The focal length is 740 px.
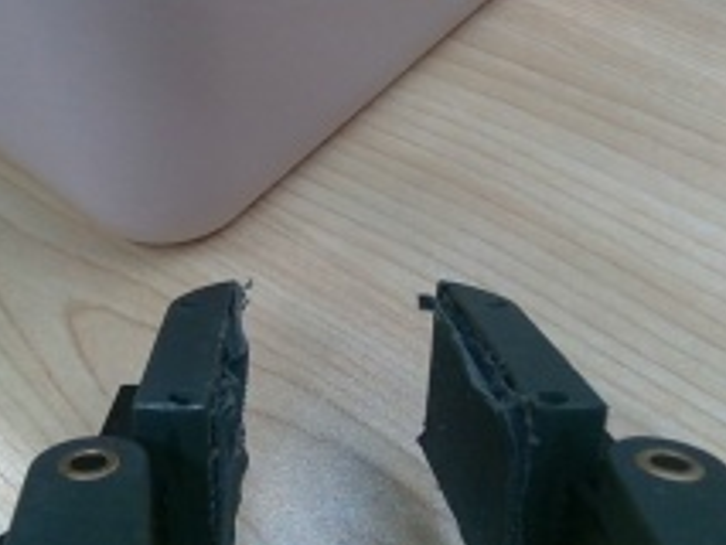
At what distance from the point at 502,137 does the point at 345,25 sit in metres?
0.049

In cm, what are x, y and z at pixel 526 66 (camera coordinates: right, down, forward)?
(4.0, -5.1, 19.3)

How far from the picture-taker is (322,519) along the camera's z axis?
0.123m

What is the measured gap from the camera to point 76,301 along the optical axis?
0.472 feet

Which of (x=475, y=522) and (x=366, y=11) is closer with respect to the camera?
(x=475, y=522)

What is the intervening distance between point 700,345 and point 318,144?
0.087 metres

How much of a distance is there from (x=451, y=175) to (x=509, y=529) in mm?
103

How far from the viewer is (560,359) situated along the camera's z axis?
8.3 centimetres

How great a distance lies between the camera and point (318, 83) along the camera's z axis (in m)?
0.151

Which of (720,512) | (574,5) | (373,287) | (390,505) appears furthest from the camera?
(574,5)

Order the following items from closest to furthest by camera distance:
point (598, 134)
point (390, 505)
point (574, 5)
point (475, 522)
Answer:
point (475, 522) < point (390, 505) < point (598, 134) < point (574, 5)

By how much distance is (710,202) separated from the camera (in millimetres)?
170

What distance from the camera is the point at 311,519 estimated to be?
123mm

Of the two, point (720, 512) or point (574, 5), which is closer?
point (720, 512)

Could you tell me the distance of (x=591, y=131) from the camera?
181mm

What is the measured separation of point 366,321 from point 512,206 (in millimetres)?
44

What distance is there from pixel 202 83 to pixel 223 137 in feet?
0.043

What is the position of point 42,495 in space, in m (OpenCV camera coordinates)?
(-0.027, 0.019, 0.059)

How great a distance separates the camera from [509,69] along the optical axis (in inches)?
7.54

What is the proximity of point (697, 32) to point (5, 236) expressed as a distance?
0.179 metres

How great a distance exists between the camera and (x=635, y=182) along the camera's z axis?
0.172m

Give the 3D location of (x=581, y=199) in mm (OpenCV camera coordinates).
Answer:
(47, -16, 168)

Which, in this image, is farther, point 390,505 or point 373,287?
point 373,287
